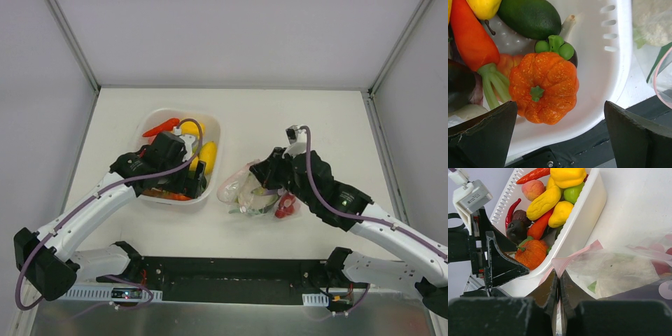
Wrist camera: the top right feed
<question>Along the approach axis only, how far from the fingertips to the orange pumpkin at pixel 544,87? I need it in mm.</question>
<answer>Still 10 mm.</answer>
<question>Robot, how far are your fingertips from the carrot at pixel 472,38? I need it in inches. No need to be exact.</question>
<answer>approx 5 in</answer>
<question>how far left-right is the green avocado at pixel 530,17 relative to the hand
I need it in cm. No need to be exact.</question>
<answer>That's 4 cm left.</answer>
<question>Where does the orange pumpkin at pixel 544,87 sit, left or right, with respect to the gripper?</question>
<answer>Left.</answer>
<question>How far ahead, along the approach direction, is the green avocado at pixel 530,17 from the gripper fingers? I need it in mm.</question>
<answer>110 mm forward.</answer>
